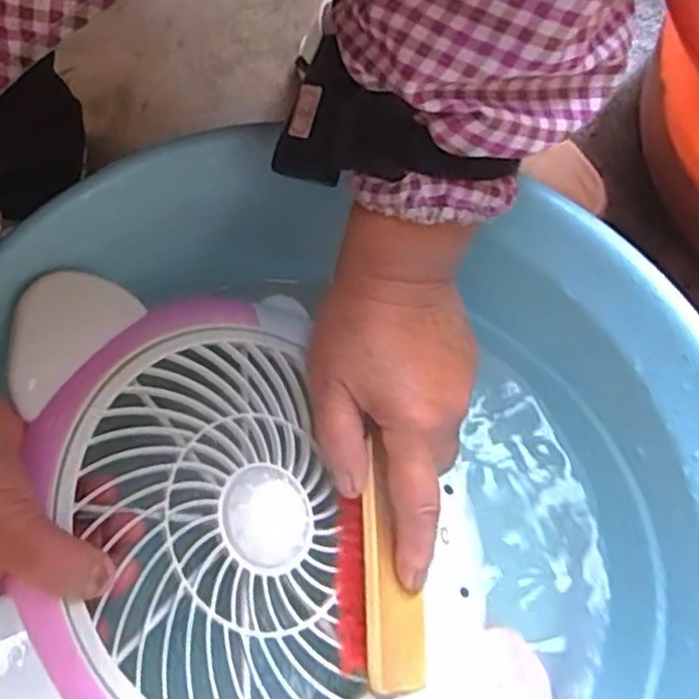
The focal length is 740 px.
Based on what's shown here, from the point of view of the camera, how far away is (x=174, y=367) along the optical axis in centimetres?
36.8

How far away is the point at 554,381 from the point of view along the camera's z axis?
454mm

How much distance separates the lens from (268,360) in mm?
398

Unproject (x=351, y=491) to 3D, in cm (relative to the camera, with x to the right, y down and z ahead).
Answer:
(-0.3, 6.4, 36.5)

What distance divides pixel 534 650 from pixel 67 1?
1.269 feet

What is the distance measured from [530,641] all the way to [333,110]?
0.293 m

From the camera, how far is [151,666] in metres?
0.317

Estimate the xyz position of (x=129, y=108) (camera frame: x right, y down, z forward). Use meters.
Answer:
(-0.182, -0.199, 0.568)

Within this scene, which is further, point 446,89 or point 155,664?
point 155,664

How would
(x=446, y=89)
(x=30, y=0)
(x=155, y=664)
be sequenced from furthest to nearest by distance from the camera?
(x=155, y=664), (x=446, y=89), (x=30, y=0)

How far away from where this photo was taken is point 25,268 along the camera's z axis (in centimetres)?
36.3

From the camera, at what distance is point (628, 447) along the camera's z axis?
426 millimetres

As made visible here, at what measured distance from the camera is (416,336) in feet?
1.156

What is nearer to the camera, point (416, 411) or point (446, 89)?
point (446, 89)

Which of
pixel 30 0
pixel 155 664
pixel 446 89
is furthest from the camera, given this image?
pixel 155 664

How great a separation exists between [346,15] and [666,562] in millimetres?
294

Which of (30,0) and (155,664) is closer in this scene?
(30,0)

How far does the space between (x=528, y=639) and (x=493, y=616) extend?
0.019 m

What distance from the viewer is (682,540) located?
0.393 meters

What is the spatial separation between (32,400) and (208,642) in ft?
0.440

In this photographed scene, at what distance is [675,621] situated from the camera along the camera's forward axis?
0.388 m

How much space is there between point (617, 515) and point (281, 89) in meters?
0.381

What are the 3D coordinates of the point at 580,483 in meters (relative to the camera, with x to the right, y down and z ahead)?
(0.119, 0.069, 0.451)
